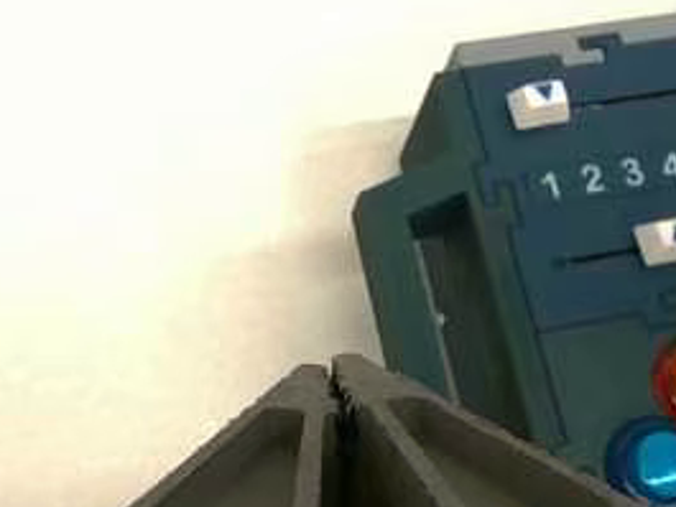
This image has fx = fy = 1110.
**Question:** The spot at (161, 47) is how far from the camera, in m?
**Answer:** 0.470 metres

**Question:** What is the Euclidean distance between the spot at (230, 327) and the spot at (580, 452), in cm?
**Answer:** 14.9 centimetres

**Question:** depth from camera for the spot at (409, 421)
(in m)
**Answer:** 0.117 metres

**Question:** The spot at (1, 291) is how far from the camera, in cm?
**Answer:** 42.9 centimetres

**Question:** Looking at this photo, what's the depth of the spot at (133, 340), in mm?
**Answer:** 430 millimetres

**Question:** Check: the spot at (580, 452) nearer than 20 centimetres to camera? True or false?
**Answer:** False

